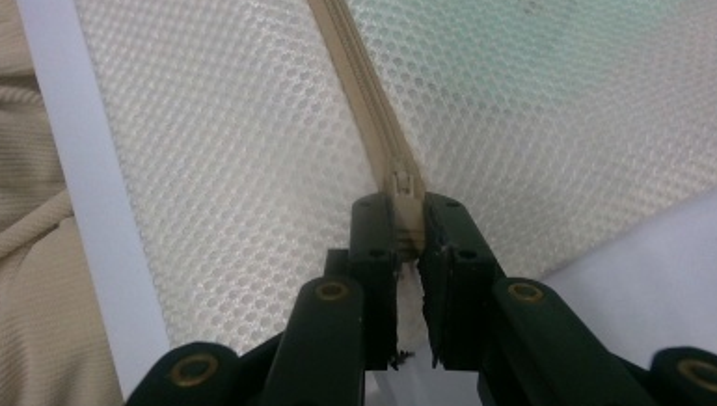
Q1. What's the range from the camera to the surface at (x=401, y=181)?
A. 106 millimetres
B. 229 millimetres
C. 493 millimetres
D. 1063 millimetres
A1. A

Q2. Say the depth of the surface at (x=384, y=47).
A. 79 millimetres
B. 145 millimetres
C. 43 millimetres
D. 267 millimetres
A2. B

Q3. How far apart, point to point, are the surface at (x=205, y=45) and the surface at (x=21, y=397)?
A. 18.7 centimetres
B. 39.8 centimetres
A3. A

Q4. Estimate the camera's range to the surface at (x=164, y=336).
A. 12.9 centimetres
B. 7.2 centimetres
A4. A

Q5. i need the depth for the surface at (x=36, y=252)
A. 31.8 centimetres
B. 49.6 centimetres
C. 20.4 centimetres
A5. C

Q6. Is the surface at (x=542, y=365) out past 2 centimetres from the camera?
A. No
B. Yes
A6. B

